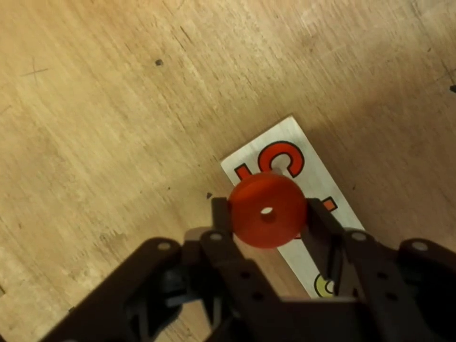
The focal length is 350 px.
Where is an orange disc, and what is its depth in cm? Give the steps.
Pixel: (266, 232)
Endpoints: (264, 173), (272, 248)
Size in the image = √((272 - 264)² + (248 - 173)²) = 75 px
True size ≈ 3.6 cm
Depth = focal length · true size / size in the image = 350 · 3.6 / 75 = 16.8 cm
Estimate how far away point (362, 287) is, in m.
0.092
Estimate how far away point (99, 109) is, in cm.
23.3
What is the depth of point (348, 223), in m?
0.231
